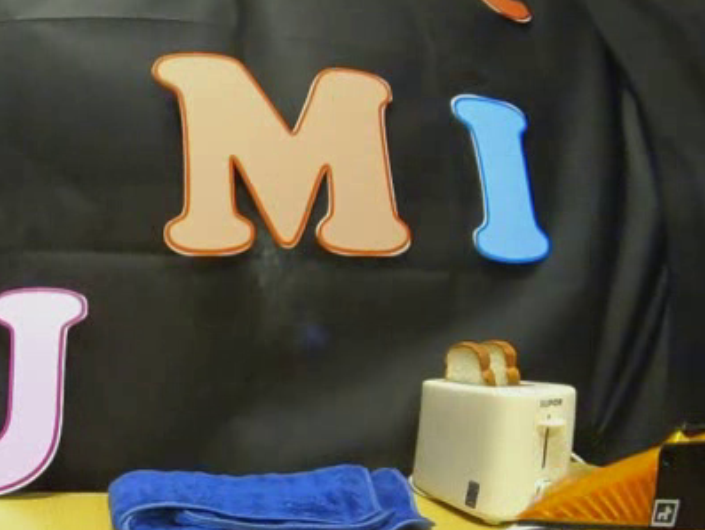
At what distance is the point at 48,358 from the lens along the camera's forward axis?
1.934ft

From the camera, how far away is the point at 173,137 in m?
0.685

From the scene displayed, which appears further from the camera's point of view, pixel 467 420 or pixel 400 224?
pixel 400 224

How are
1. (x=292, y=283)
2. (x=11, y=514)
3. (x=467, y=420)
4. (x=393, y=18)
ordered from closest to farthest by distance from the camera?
(x=11, y=514), (x=467, y=420), (x=292, y=283), (x=393, y=18)

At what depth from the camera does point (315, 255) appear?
2.461 feet

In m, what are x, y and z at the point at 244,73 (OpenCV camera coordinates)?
(-0.119, -0.288, 0.723)

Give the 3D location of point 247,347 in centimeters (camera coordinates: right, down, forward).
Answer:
(-13.2, 11.8, 70.5)

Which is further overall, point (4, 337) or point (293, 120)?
point (293, 120)

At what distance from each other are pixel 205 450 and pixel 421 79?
0.704 meters

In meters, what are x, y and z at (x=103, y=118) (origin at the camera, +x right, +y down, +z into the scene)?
(-0.296, -0.221, 0.659)

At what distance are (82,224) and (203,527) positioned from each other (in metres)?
0.433

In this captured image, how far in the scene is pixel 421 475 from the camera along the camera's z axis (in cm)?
71.6

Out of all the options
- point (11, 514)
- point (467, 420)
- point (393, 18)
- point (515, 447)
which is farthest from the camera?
point (393, 18)

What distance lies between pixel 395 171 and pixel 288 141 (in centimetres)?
16.9

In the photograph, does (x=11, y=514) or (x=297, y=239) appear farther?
(x=297, y=239)

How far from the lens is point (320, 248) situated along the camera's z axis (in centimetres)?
75.4

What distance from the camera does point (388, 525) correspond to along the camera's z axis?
20.77 inches

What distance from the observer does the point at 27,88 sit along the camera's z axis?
0.630 metres

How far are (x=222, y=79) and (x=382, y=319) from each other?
0.411m

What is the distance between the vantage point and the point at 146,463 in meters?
0.635

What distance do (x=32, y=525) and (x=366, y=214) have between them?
23.60 inches

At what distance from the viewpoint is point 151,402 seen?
0.648 metres

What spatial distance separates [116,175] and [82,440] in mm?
383
